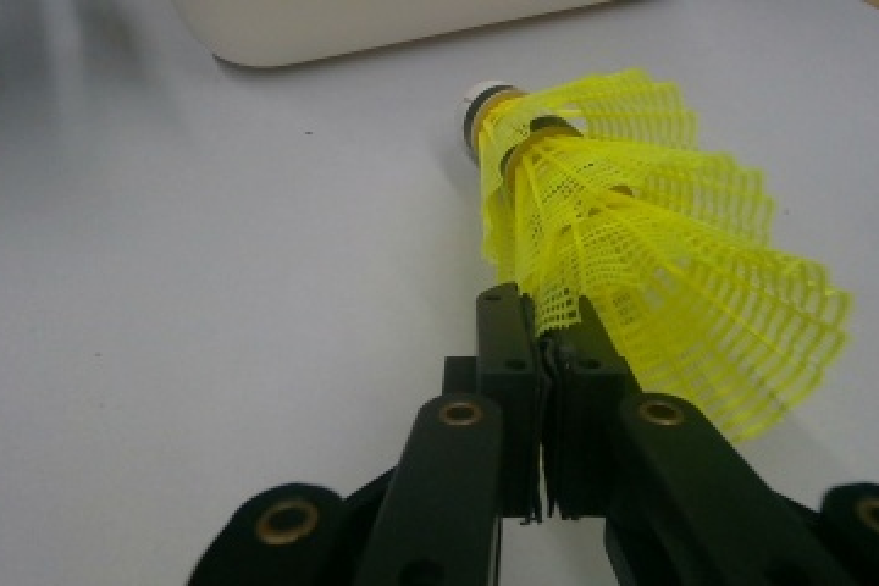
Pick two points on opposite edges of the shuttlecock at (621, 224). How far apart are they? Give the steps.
Real span ≈ 13.1 cm
Edge pixels: (484, 83), (795, 404)
Span in the image = √((795 − 484)² + (404 − 83)²) = 447 px
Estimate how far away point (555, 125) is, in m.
0.142
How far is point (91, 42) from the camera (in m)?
0.229
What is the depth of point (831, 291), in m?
0.153
